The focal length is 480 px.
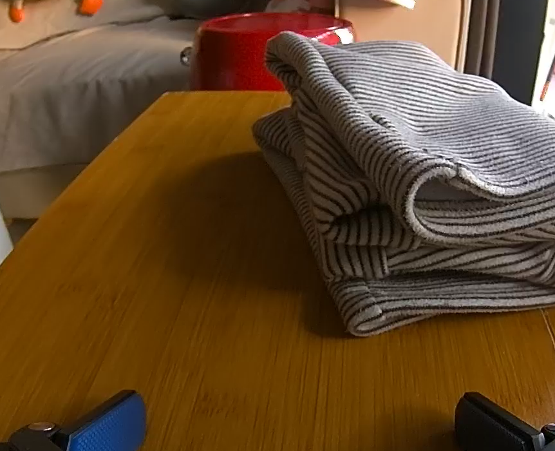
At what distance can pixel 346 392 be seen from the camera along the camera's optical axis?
0.15 metres

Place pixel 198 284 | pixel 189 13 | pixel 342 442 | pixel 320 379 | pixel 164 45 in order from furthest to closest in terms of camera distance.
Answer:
1. pixel 189 13
2. pixel 164 45
3. pixel 198 284
4. pixel 320 379
5. pixel 342 442

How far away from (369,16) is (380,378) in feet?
2.52

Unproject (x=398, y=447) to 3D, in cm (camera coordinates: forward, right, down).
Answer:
(13.5, 3.7, 6.8)

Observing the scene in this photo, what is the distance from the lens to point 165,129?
14.41 inches

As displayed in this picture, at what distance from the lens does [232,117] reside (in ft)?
1.25

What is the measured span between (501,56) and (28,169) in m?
1.26

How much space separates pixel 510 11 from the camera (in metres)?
1.10

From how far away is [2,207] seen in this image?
1.10 meters

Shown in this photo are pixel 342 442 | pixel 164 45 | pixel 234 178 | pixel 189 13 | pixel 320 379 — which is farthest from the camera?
pixel 189 13

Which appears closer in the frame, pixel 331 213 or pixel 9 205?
pixel 331 213

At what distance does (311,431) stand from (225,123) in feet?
0.91

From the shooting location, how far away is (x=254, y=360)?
0.552ft

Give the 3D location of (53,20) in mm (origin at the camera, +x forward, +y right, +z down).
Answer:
(1408, -759, -717)

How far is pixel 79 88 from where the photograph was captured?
36.86 inches

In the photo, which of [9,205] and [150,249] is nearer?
[150,249]

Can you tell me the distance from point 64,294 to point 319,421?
0.13 m

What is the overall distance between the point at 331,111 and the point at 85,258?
0.14 meters

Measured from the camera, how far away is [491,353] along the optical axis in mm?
167

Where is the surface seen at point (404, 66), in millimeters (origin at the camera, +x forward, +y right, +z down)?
(245, 67, -88)

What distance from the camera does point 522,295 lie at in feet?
0.59

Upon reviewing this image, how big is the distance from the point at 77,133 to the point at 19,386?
3.036 ft

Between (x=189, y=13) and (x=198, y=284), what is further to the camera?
(x=189, y=13)
